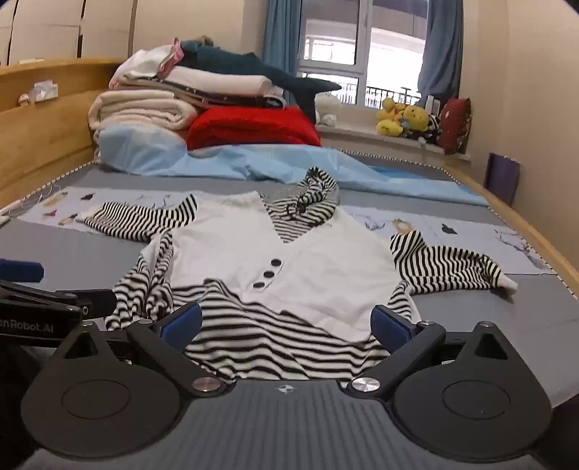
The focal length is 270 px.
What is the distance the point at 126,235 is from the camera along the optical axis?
56.3 cm

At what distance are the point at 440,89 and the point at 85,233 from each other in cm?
224.3

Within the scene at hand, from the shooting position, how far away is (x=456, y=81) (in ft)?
5.067

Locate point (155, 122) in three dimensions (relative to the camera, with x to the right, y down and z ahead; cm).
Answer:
(-58.0, -52.7, 101.0)

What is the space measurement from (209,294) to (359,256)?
32.3cm

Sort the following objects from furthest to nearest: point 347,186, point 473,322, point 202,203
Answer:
1. point 347,186
2. point 202,203
3. point 473,322

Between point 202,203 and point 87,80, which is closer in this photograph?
point 202,203

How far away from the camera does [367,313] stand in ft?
1.311

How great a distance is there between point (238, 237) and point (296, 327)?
0.282m

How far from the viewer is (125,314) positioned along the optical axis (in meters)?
0.303

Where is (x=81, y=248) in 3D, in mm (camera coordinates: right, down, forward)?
(-493, 14, 516)

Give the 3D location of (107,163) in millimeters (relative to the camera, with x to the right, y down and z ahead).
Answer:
(-814, -355, 996)

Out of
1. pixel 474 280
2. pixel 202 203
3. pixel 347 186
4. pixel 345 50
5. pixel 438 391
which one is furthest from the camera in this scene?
pixel 345 50

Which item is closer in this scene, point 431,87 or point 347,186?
point 347,186

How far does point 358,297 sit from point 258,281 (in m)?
0.170

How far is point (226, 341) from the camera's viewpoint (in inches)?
12.77

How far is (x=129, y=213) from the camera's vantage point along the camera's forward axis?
62.2 centimetres

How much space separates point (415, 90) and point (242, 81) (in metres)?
1.607

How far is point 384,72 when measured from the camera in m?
1.903

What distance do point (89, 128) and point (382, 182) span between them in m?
1.436

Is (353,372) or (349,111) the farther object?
(349,111)

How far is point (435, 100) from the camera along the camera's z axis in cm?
158.1

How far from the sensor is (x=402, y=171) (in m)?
1.235
